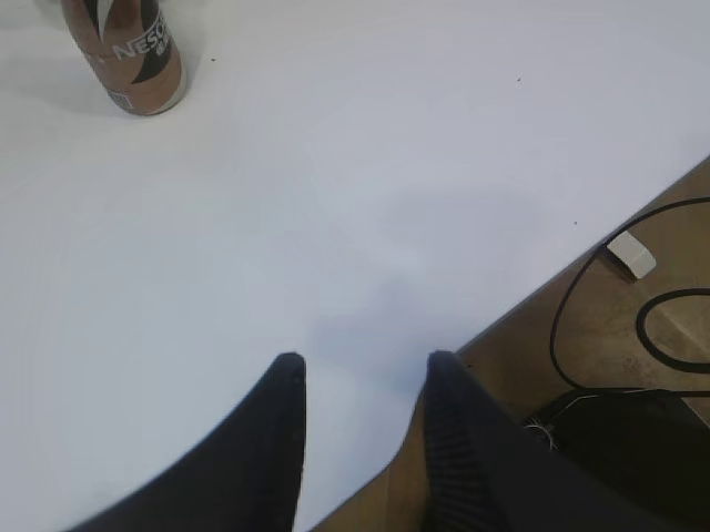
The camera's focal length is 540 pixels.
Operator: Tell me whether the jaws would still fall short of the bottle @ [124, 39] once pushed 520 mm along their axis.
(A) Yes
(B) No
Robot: B
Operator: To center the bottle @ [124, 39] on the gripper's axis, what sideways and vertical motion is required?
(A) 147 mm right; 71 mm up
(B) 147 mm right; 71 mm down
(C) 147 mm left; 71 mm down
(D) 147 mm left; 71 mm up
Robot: D
